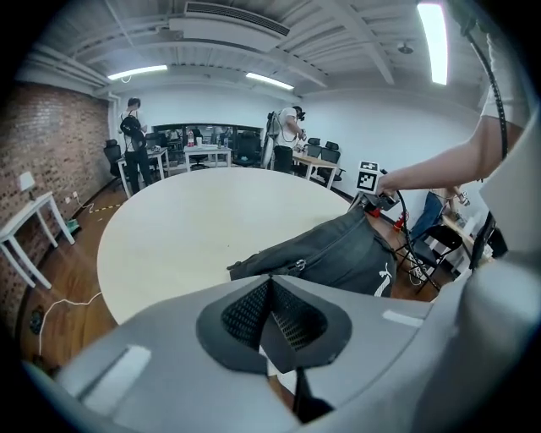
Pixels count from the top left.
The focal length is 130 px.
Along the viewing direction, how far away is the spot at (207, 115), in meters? 3.008 m
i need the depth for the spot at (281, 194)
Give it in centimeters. 57.8 cm
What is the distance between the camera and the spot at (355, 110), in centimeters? 211.9 cm
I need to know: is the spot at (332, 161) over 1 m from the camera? yes
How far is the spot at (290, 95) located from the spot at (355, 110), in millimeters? 2108 mm
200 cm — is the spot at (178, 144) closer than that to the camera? no
